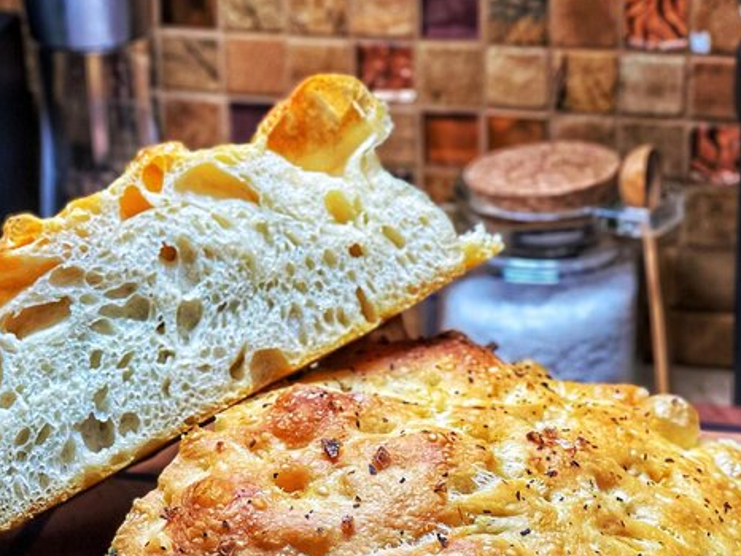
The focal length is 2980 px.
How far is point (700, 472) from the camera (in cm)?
91.2
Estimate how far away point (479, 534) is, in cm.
86.3
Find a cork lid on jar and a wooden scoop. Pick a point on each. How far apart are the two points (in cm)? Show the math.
Cork lid on jar: at (544, 177), depth: about 110.5 cm
Wooden scoop: at (647, 197), depth: about 110.4 cm
Difference in the image plane: about 3.9 cm
Depth difference = 110.5 - 110.4 = 0.1 cm
Straight-line distance = sqrt(difference in the image plane^2 + depth difference^2) = sqrt(3.9^2 + 0.1^2) = 3.9 cm
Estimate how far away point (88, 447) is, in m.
0.924
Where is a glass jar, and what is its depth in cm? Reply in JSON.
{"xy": [549, 294], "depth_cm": 111.3}
